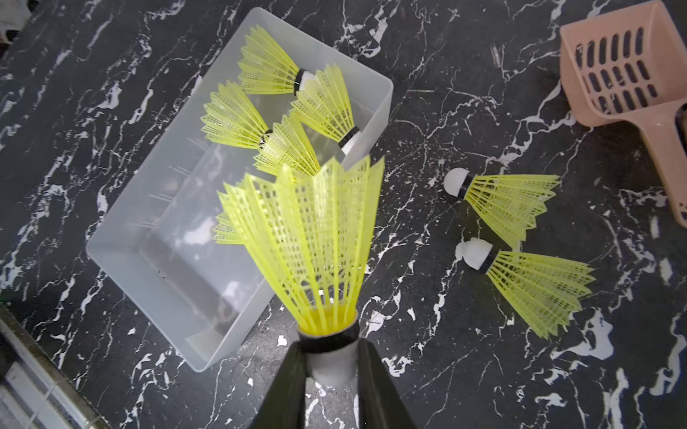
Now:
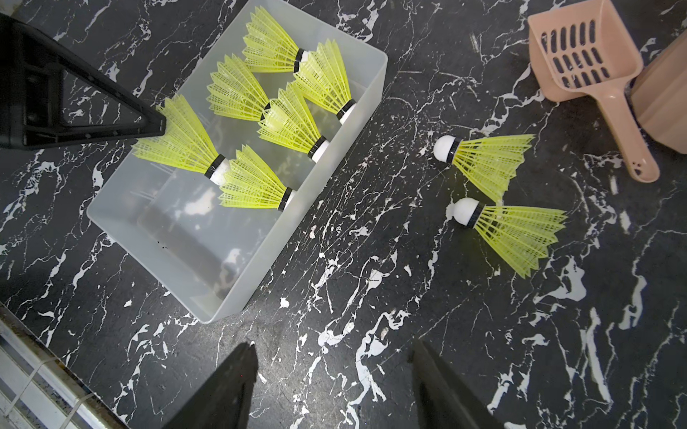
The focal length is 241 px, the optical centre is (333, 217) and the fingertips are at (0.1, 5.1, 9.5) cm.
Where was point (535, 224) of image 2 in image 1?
[556, 284]
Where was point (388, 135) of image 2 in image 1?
[395, 163]
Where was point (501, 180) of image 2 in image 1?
[518, 228]
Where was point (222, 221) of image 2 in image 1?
[221, 252]
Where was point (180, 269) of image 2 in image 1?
[179, 301]
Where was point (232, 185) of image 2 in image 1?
[225, 226]
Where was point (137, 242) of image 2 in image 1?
[137, 272]
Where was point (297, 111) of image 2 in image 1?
[293, 145]
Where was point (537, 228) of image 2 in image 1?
[557, 289]
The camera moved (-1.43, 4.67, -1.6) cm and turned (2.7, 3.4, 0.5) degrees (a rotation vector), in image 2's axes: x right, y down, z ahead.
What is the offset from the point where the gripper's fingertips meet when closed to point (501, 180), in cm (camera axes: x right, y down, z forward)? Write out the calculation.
Match in image 1: (518, 228)
Lens distortion: small
Without the rotation = (518, 228) rotated by (-2.7, -3.4, -0.5) degrees = (497, 237)
Shift in y = 237 − 180 = 57 px
Pixels from centre = 237 − 217 = 20 px
Depth = (focal length × move down − pixels from centre × move ahead) / shift = (241 × 4.67 − 20 × (-1.6)) / 57 = (1125.47 − (-32)) / 57 = 1157.47 / 57 = 20.3 cm
Right of the camera ≈ 14.2 cm
Down from the camera ≈ -3.0 cm
Offset = (right, down, depth) − fingertips = (14.2, -3.0, 20.3) − (0.1, 5.1, 9.5) = (14.1, -8.1, 10.8) cm
Between the fingers? no
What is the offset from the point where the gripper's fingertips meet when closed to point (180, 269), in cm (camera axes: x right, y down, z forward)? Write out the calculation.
Match in image 1: (179, 301)
Lens distortion: small
Without the rotation = (179, 301) rotated by (-2.7, -3.4, -0.5) degrees = (156, 319)
Shift in y = 319 − 269 = 50 px
Pixels from centre = 319 − 217 = 102 px
Depth = (focal length × move down − pixels from centre × move ahead) / shift = (241 × 4.67 − 102 × (-1.6)) / 50 = (1125.47 − (-163.2)) / 50 = 1288.67 / 50 = 25.8 cm
Right of the camera ≈ -16.4 cm
Down from the camera ≈ 5.2 cm
Offset = (right, down, depth) − fingertips = (-16.4, 5.2, 25.8) − (0.1, 5.1, 9.5) = (-16.5, 0.1, 16.3) cm
Between the fingers? no
